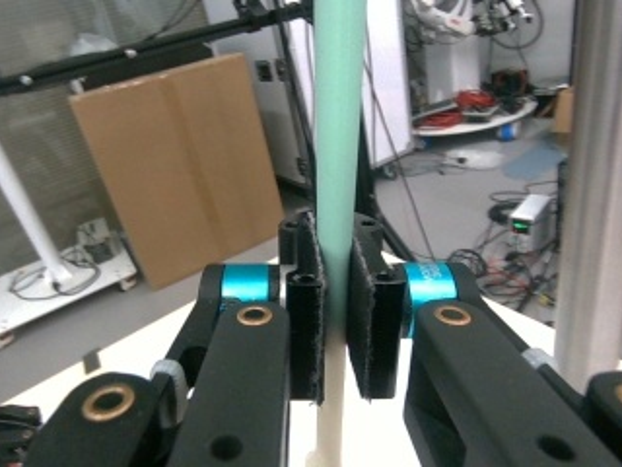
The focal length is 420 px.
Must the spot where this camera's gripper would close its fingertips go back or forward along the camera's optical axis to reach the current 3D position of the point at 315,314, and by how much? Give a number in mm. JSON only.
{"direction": "back", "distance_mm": 34}

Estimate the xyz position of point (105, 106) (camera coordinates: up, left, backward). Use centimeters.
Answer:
(51.4, 82.7, -164.3)

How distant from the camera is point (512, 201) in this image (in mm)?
2080

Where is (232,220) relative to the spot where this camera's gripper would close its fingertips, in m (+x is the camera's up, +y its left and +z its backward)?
(0.072, 0.400, -1.997)

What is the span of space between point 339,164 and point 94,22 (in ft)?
8.46

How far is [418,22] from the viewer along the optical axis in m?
2.81

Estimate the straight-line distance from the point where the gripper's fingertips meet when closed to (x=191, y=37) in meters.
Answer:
1.23

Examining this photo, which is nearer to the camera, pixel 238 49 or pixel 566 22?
pixel 238 49

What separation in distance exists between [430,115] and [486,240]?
1327mm

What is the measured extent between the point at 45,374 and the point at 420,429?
190.8 centimetres

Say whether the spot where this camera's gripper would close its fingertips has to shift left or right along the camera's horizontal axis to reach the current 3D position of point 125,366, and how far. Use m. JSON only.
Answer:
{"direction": "left", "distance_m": 0.244}

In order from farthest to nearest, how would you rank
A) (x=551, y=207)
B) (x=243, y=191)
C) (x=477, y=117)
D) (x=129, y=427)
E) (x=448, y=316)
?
(x=477, y=117), (x=243, y=191), (x=551, y=207), (x=448, y=316), (x=129, y=427)

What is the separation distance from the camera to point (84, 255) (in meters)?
2.25

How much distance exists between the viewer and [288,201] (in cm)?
258.1

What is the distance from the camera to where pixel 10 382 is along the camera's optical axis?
1.58m

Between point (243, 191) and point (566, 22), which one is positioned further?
point (566, 22)

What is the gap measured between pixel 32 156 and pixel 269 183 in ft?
4.14

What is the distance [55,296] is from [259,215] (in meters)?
1.07

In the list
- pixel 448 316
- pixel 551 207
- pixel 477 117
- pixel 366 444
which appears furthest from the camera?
pixel 477 117

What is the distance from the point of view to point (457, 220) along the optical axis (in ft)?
6.68

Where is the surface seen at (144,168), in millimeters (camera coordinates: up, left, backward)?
(285, 727, -1795)

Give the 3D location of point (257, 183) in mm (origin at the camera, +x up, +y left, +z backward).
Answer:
(252, 274, -2134)

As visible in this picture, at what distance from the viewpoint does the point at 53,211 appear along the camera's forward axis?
7.373 ft

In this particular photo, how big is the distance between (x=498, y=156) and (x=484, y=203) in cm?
61.1

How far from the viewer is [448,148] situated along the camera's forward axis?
2.85 meters

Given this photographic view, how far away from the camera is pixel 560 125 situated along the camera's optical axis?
246.3cm

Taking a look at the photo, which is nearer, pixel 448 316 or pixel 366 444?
pixel 448 316
